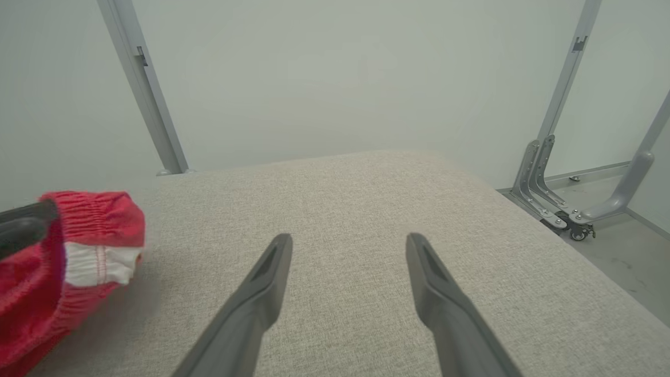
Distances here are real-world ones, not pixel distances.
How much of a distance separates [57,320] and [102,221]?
5.3cm

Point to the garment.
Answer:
(23,296)

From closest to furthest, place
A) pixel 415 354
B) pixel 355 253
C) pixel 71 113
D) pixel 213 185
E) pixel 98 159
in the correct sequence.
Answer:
pixel 415 354 < pixel 355 253 < pixel 213 185 < pixel 71 113 < pixel 98 159

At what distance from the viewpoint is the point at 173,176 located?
39.5 cm

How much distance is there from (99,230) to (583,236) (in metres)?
1.040

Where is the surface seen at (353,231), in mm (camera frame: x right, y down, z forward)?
(17, 41, 262)

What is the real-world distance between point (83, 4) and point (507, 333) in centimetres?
79.5

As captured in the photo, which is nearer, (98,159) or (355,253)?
(355,253)

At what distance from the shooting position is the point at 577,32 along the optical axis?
0.701m

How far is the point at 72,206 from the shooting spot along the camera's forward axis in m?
0.151

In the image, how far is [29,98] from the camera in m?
0.572

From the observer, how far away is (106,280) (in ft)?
0.480

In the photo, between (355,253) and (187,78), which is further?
(187,78)

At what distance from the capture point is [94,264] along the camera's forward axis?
14.4cm

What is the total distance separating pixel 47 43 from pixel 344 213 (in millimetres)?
674

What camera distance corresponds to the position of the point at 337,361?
158mm

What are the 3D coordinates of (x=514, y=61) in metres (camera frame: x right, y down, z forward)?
(0.448, -0.319, 0.715)

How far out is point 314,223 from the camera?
275 mm
